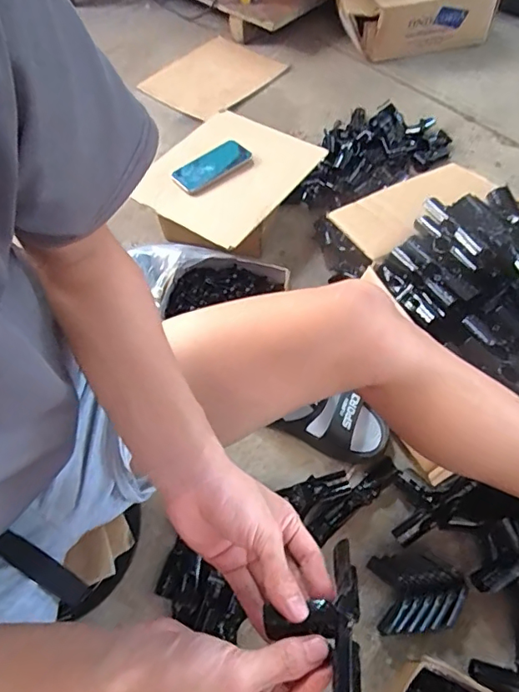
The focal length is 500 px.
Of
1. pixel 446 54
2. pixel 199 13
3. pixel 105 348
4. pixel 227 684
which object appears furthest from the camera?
pixel 199 13

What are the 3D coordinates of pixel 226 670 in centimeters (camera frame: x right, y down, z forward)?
(-2.1, 20.3, 31.3)

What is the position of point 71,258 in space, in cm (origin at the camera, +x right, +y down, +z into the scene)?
(-15.5, -7.2, 41.2)

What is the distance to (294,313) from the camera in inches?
21.29

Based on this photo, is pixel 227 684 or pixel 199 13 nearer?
pixel 227 684

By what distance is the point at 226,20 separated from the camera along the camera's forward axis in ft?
4.660

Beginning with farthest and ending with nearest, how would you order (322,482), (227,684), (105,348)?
(322,482) → (105,348) → (227,684)

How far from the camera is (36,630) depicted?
13.67 inches

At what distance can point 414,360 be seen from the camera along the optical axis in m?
0.528

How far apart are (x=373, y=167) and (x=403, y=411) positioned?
0.621 m

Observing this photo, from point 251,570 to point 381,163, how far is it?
0.860 m

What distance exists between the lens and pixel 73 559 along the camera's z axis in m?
0.559

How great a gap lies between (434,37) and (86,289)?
126.8cm

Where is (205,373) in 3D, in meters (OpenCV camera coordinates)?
(-0.058, 0.029, 0.538)

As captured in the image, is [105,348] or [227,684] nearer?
[227,684]

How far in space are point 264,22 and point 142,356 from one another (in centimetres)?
128.5

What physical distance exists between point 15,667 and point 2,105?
13.12 inches

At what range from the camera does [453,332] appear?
677 mm

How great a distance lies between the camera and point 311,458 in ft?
2.434

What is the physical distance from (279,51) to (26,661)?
1.489 meters

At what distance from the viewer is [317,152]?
0.966 m

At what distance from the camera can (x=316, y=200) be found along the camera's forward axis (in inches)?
40.41

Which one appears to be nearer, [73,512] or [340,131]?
[73,512]
